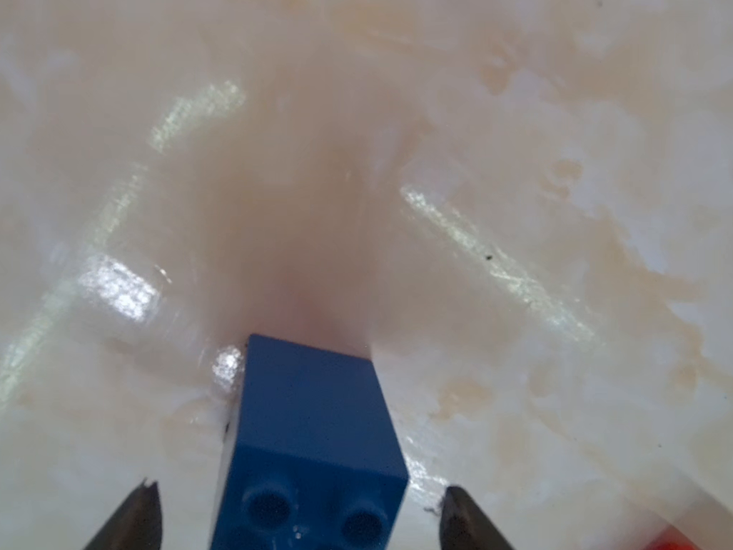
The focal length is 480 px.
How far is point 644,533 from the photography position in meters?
0.154

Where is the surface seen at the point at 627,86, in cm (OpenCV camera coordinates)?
(5.6, -3.9, 11.1)

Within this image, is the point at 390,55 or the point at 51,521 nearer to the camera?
the point at 390,55

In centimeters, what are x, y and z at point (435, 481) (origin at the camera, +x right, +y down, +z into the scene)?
(1.7, 5.1, 13.7)

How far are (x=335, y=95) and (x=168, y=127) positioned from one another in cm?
3.7

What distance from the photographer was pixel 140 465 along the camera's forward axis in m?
0.122

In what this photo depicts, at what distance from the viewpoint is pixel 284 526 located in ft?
0.265

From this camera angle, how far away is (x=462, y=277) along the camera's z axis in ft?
0.390

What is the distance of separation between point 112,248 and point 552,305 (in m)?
0.106

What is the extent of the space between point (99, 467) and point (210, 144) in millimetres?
84

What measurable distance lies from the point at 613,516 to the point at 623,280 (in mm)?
67

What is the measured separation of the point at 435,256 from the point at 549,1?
56 millimetres

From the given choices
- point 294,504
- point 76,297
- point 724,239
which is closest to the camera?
point 294,504

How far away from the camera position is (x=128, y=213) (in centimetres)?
10.1

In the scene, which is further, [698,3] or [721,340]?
[721,340]

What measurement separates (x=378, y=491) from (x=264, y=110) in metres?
0.073

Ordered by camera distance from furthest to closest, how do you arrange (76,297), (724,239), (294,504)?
(724,239), (76,297), (294,504)

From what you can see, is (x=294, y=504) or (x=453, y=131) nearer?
(x=294, y=504)

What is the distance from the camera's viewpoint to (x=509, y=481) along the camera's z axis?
0.141 metres

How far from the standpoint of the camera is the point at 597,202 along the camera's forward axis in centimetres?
11.8

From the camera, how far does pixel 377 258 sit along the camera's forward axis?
11.4 cm

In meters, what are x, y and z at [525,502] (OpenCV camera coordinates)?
(0.042, 0.058, 0.144)

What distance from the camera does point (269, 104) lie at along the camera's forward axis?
0.099m
